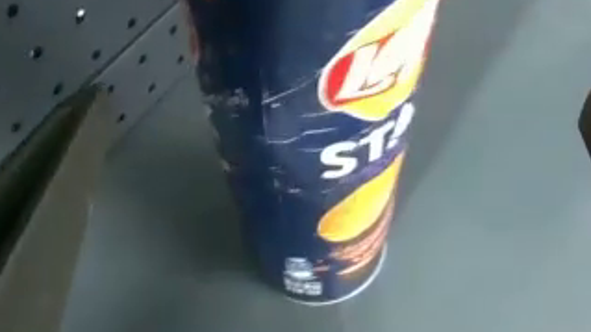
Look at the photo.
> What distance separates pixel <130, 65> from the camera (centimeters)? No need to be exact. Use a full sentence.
The camera is separated from pixel <130, 65> by 33 cm.
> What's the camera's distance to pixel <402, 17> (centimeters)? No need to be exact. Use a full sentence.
The camera is separated from pixel <402, 17> by 14 cm.
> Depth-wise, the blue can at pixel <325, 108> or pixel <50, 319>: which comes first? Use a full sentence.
From the camera's viewpoint, the closer of the blue can at pixel <325, 108> and pixel <50, 319> is pixel <50, 319>.
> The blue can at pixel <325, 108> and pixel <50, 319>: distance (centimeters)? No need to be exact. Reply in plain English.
Straight-line distance, the blue can at pixel <325, 108> to pixel <50, 319>: 9 cm.
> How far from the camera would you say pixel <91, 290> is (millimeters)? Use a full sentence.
Relative to the camera, pixel <91, 290> sits at a depth of 303 mm.
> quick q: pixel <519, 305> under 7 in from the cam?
Nope
